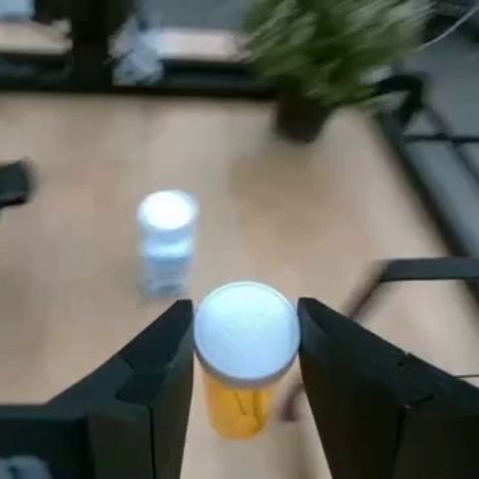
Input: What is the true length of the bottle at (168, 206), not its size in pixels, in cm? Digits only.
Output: 8.8
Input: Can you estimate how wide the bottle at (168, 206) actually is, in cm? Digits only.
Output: 4.0
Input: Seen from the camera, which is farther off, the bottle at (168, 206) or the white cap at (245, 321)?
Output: bottle
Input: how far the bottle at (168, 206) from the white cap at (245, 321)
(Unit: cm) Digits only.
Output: 22.2
